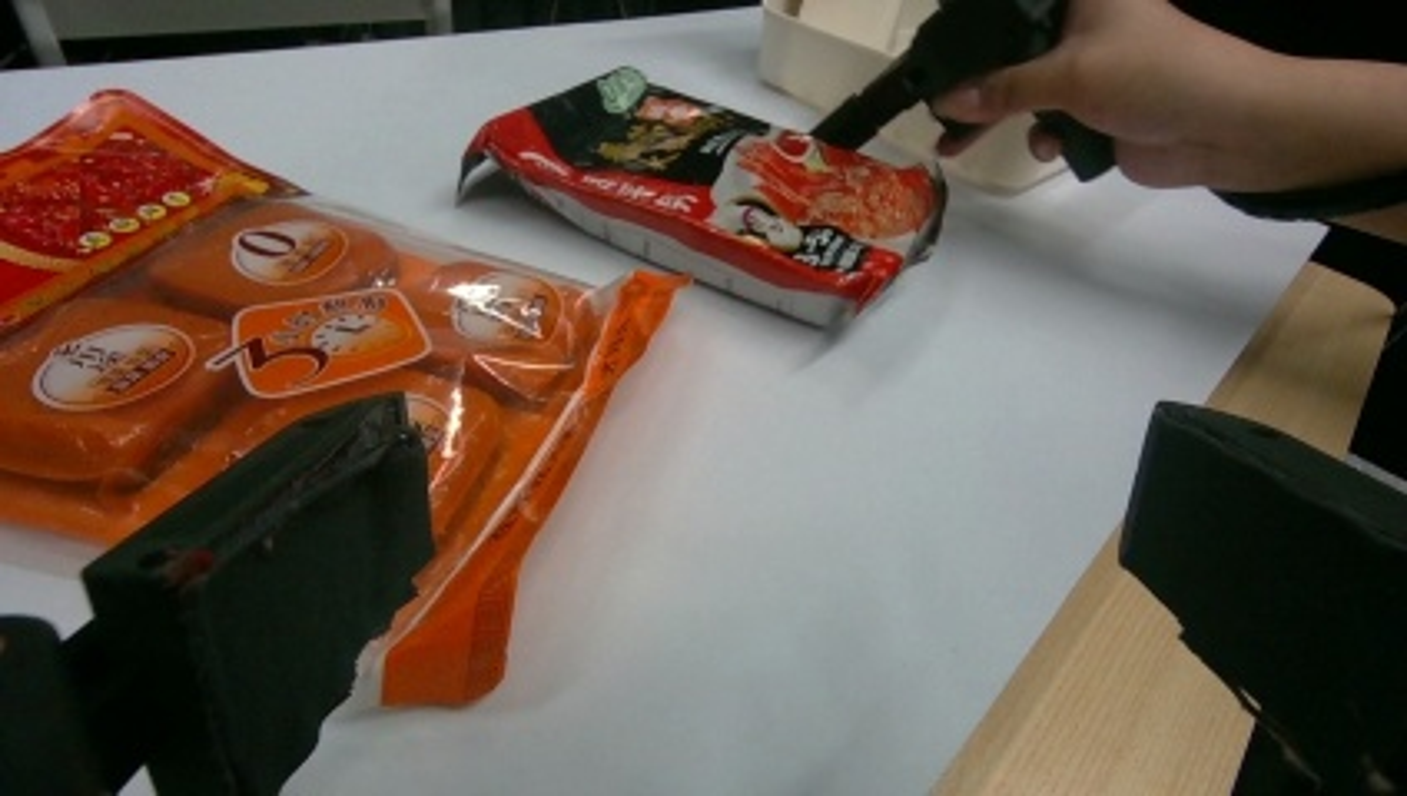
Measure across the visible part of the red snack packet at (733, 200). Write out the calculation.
Actual size ≈ 19.3 cm
Edge pixels: (497, 120), (912, 261)
Size in the image = √((912 − 497)² + (261 − 120)²) = 438 px
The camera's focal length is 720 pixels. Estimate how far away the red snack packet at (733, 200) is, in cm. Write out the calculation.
Depth = focal length × actual size / size in the image = 720 × 19.3 / 438 = 31.7 cm
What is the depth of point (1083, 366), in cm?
30.6
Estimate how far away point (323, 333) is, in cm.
21.1
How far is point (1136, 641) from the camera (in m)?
0.209
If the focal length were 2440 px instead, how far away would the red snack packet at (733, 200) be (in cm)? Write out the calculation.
Depth = focal length × actual size / size in the image = 2440 × 19.3 / 438 = 107.5 cm
